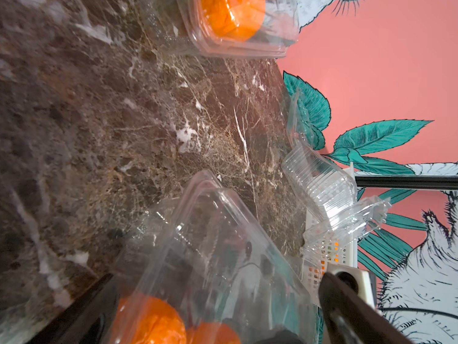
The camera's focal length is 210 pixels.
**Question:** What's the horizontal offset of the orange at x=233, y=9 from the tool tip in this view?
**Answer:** 12 mm to the right

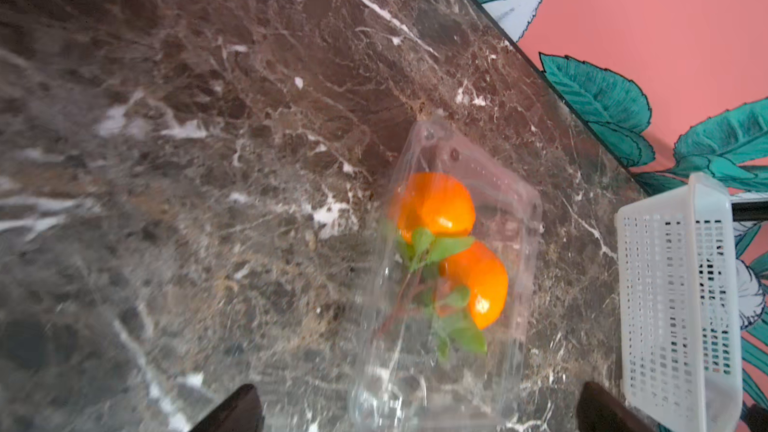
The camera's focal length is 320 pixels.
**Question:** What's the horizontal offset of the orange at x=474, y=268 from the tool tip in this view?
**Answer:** 42 mm to the right

